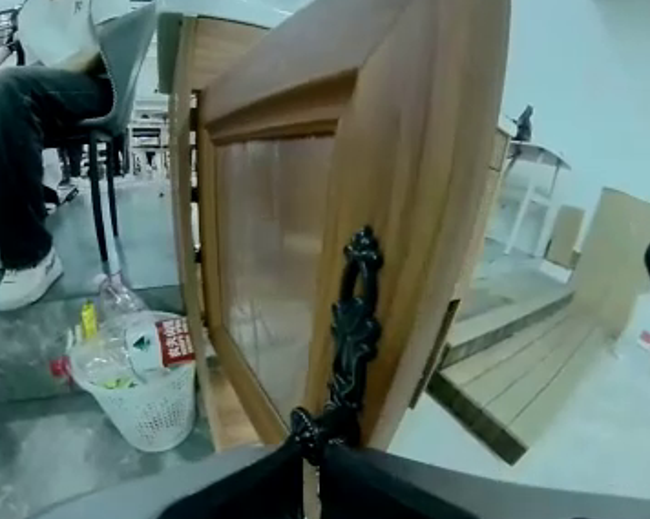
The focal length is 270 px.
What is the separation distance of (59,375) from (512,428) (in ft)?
3.519

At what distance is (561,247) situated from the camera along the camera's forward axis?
1963 millimetres

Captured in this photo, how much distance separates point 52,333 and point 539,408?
1425mm

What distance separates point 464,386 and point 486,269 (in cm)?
96.0

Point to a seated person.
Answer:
[26, 84]

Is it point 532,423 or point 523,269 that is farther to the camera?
point 523,269

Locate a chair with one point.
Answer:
(130, 57)

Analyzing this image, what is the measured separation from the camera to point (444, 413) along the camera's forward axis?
73.9cm

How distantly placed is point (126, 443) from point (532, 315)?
1.647 m

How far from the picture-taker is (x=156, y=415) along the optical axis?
0.437 m

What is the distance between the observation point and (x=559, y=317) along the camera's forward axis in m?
1.359

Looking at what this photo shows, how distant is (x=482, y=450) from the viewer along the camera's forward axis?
2.055 ft

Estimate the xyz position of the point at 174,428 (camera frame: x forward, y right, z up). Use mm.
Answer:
(481, -333, -364)

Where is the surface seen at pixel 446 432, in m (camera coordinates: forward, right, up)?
(0.678, 0.369, -0.495)

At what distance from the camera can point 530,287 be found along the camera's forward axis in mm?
1461

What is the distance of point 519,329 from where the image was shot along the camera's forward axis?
1095 mm

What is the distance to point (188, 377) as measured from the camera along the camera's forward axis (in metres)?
0.453

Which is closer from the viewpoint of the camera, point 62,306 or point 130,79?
point 62,306
